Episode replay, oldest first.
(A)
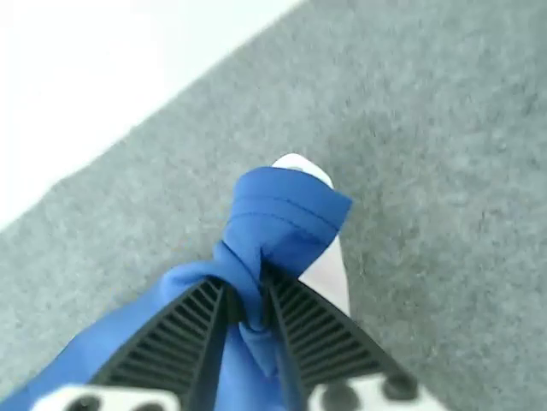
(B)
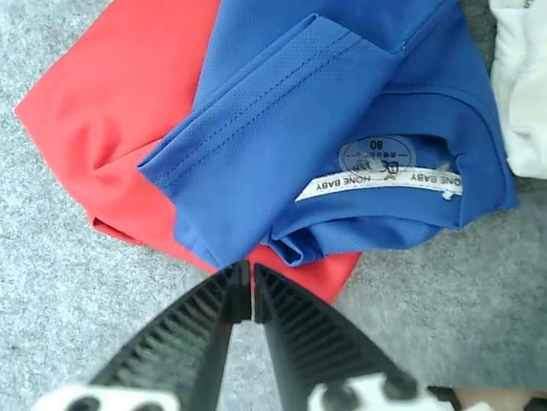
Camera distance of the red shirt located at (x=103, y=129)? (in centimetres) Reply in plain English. 20.1 centimeters or so.
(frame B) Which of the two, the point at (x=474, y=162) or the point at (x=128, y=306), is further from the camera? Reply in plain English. The point at (x=128, y=306) is further away.
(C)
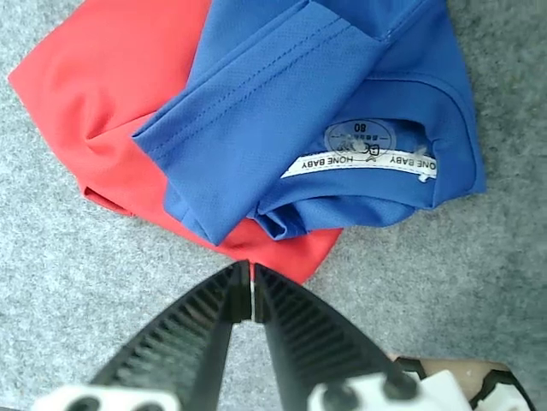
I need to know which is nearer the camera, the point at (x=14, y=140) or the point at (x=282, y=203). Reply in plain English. The nearer one is the point at (x=282, y=203).
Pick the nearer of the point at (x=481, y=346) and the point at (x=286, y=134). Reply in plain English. The point at (x=286, y=134) is closest.
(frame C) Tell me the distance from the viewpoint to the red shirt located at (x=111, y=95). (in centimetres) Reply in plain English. Estimated at 20.4 centimeters.
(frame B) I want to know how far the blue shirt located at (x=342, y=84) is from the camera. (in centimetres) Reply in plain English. Somewhere near 16.7 centimeters.
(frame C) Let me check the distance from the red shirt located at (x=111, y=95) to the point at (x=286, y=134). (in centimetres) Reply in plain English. I get 9.7 centimeters.
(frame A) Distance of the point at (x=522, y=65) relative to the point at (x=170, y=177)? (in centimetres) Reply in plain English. I get 34.5 centimeters.
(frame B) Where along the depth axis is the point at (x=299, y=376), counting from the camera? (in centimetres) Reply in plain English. The point at (x=299, y=376) sits about 8.2 centimeters away.
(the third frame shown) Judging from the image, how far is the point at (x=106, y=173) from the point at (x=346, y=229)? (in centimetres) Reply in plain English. ~13.8 centimeters
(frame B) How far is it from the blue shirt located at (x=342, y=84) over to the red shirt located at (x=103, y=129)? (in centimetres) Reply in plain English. About 12.4 centimeters.
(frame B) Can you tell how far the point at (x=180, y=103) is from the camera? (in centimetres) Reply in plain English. About 18.7 centimeters from the camera.
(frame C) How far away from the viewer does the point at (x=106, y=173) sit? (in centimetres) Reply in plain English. I'd say 20.7 centimeters.
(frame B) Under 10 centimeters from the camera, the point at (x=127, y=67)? no
